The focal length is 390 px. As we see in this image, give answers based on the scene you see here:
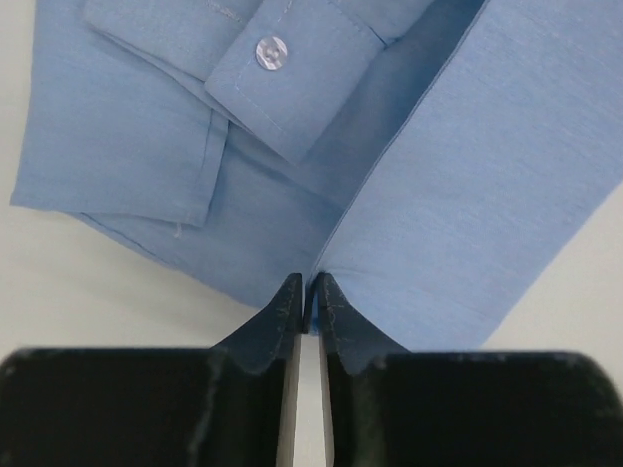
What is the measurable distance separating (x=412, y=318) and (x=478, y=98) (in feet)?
0.311

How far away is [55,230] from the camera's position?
0.754 ft

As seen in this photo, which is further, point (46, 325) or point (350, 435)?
point (46, 325)

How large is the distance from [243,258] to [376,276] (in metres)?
0.079

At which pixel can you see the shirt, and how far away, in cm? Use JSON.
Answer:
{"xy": [470, 174], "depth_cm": 15.1}

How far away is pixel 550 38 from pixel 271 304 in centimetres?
13.1

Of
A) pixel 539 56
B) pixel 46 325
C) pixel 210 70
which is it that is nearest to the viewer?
pixel 539 56

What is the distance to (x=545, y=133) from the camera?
0.145 metres

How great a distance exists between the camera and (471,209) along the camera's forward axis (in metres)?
0.156

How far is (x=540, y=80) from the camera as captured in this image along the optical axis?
0.138 metres

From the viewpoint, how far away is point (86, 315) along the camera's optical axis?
25.5 cm

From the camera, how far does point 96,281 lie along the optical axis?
0.241 metres

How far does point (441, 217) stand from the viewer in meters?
0.156

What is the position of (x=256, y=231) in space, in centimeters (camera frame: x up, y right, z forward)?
(0.2, -2.8, 20.2)

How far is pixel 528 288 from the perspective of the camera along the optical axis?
0.566ft

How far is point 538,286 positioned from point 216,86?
174mm

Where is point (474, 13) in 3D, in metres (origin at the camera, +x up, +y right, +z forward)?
(0.083, 0.061, 0.145)

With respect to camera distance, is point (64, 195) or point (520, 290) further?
point (64, 195)

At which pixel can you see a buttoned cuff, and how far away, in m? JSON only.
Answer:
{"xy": [271, 52], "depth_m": 0.147}
